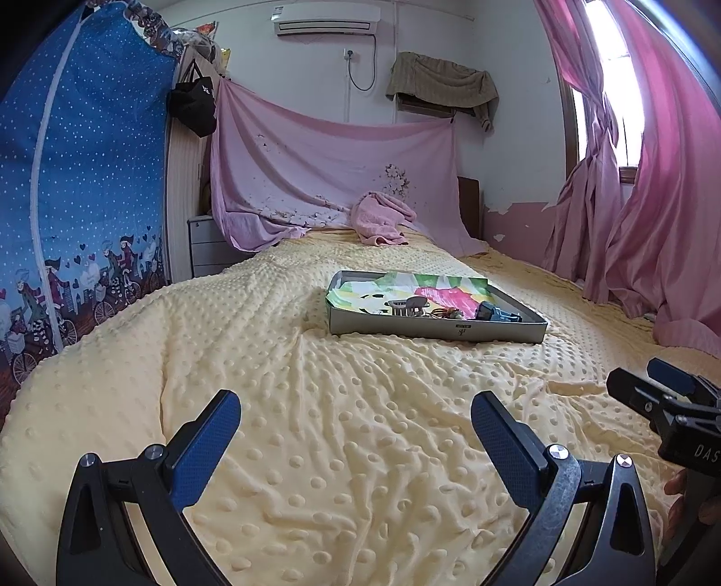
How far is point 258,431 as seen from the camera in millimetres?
190

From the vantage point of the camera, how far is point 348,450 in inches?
7.47

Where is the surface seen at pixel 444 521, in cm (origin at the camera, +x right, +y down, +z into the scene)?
(5.4, 12.6, 12.9)

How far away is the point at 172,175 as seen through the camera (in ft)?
3.455

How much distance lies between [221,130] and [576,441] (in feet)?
6.609

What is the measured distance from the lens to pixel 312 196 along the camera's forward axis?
4.864ft

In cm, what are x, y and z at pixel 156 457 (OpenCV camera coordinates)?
(-5.9, 4.2, 5.8)

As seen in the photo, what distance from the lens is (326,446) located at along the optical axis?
0.191 m

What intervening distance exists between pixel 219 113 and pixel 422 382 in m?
1.964

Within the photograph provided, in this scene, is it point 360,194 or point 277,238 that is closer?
point 277,238

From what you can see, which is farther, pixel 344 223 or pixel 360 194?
pixel 360 194

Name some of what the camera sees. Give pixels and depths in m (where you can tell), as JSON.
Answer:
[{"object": "yellow blanket", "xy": [316, 406], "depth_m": 0.225}, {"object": "shallow grey tray", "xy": [433, 332], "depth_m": 0.364}, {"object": "blue wardrobe", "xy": [77, 180]}, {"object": "pink towel", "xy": [383, 221], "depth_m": 1.338}, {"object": "blue clip", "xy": [496, 312], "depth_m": 0.389}]

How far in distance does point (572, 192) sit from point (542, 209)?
301mm

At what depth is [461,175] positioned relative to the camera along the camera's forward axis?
1.760 metres

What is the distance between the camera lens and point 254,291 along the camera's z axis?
0.461 m

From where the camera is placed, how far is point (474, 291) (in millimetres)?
582

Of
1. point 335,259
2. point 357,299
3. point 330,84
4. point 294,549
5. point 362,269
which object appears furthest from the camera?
point 330,84

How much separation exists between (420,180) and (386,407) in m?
1.833
